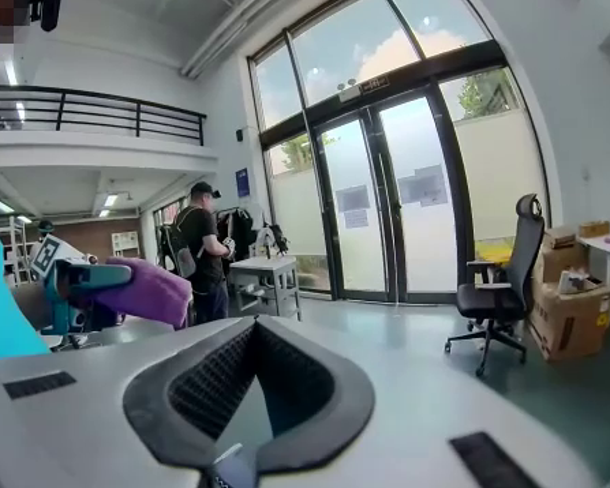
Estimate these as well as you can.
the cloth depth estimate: 0.23 m
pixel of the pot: can't see any pot
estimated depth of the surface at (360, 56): 2.19 m
